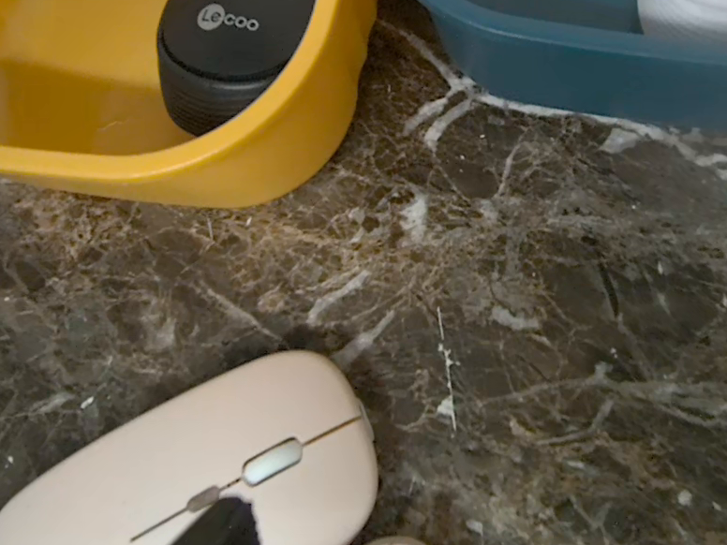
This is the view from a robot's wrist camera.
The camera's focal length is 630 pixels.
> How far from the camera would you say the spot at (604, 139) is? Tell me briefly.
Estimated at 8.0 in.
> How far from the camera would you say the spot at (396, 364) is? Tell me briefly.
Estimated at 8.1 in.
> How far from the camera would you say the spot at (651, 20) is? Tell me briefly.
Estimated at 7.4 in.
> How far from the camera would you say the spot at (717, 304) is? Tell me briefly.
Estimated at 7.2 in.
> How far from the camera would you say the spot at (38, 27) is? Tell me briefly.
Estimated at 10.5 in.
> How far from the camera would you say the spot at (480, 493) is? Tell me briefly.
Estimated at 7.6 in.
